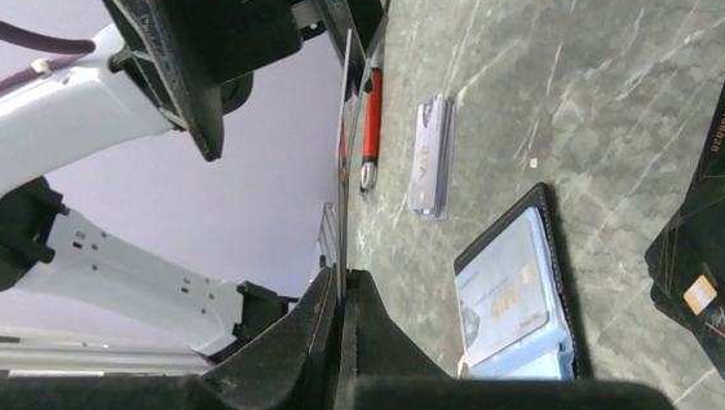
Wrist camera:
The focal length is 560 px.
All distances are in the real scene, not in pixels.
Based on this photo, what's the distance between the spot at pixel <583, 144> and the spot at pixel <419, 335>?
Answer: 22.8 centimetres
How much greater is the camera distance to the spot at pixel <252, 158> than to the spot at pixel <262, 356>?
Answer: 74.3 centimetres
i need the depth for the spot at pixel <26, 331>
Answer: 90.4 centimetres
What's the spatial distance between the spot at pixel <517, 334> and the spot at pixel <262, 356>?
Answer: 21.4 centimetres
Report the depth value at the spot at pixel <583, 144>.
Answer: 25.4 centimetres
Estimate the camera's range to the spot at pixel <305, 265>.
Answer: 93.1 centimetres
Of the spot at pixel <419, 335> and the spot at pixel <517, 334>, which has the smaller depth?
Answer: The spot at pixel <517, 334>
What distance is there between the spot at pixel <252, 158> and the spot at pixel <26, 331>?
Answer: 47.6 centimetres
